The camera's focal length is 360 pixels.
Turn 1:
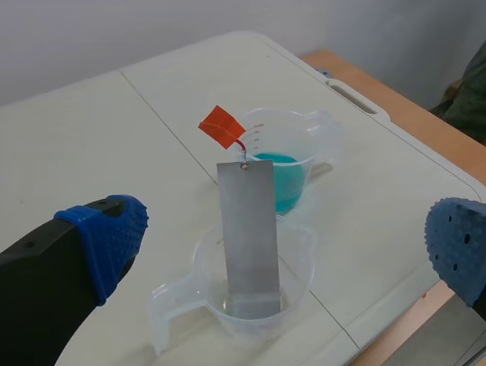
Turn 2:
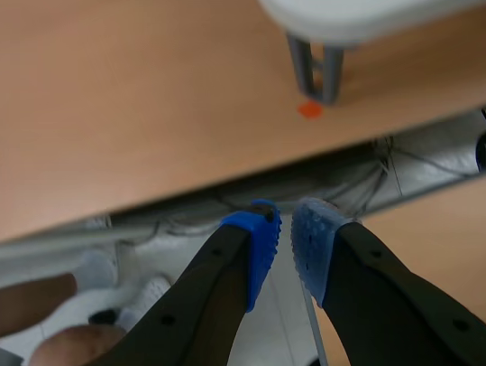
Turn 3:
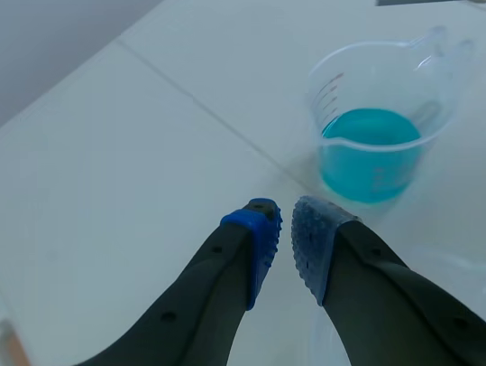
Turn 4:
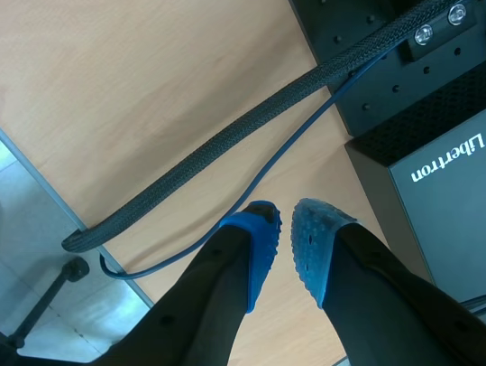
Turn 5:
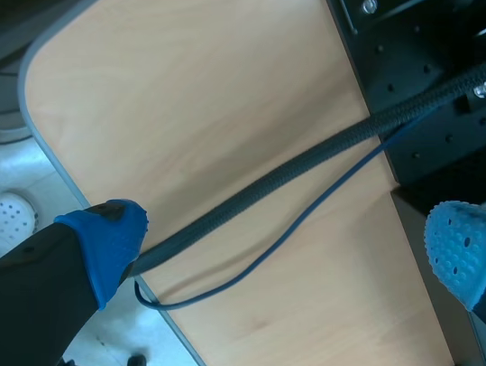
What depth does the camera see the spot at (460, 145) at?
about 30.1cm
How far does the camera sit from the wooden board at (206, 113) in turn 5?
about 28.4cm
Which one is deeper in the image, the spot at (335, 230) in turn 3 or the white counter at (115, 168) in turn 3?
the white counter at (115, 168) in turn 3
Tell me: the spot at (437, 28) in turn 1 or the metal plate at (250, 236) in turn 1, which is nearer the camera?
the metal plate at (250, 236) in turn 1
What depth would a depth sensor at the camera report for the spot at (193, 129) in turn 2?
about 41.4cm
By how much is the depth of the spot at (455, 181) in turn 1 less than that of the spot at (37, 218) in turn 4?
55.8cm
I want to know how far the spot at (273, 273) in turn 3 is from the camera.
about 26.3cm
